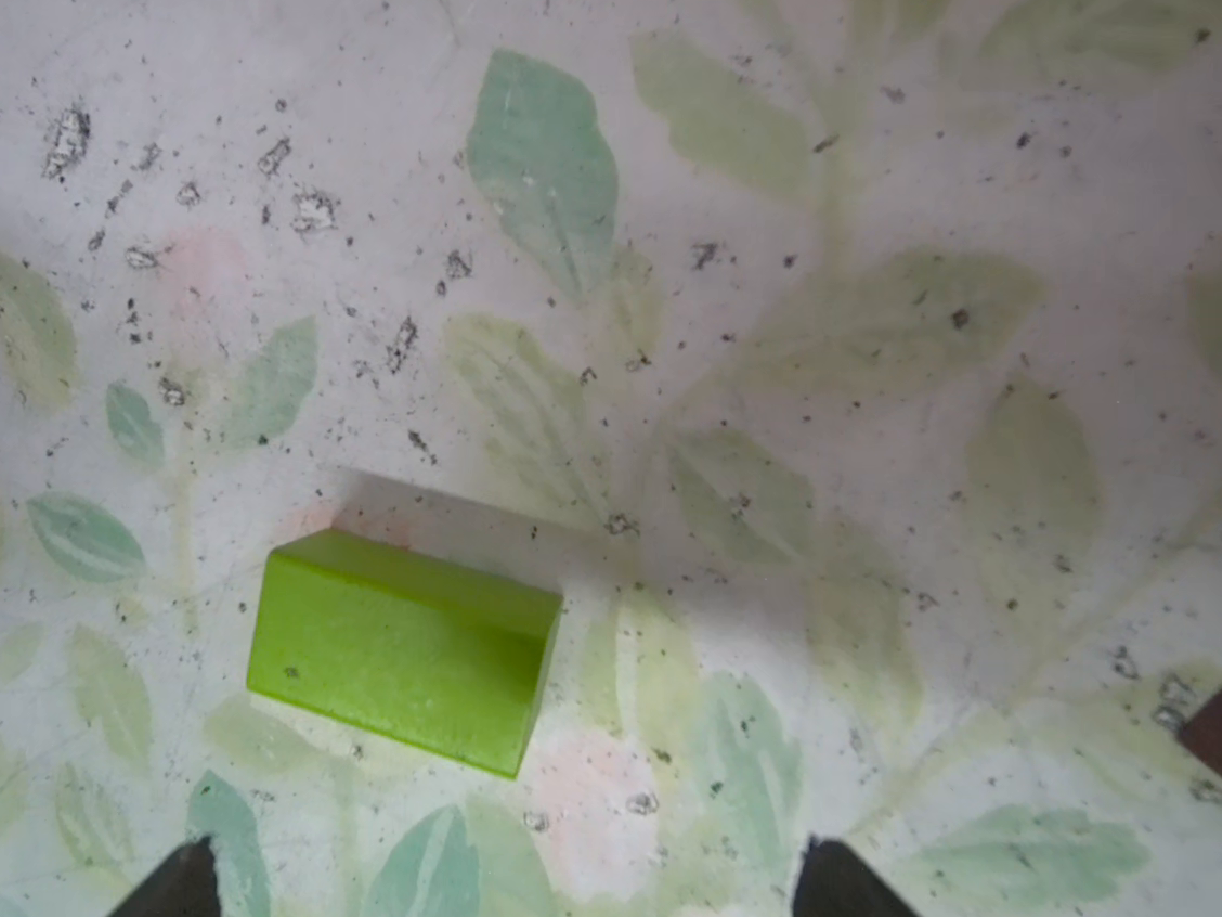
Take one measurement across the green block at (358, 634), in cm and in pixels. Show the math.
Physical size: about 6.1 cm
Edge pixels: (259, 605), (541, 688)
Size in the image = sqrt((541 - 259)^2 + (688 - 605)^2) = 294 px
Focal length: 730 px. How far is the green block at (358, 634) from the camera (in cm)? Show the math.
Depth = focal length * physical size / size in the image = 730 * 6.1 / 294 = 15.1 cm
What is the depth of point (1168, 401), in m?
0.142
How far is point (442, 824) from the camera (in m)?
0.180
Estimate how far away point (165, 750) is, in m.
0.193
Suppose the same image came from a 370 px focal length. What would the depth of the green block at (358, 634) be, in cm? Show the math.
Depth = focal length * physical size / size in the image = 370 * 6.1 / 294 = 7.7 cm
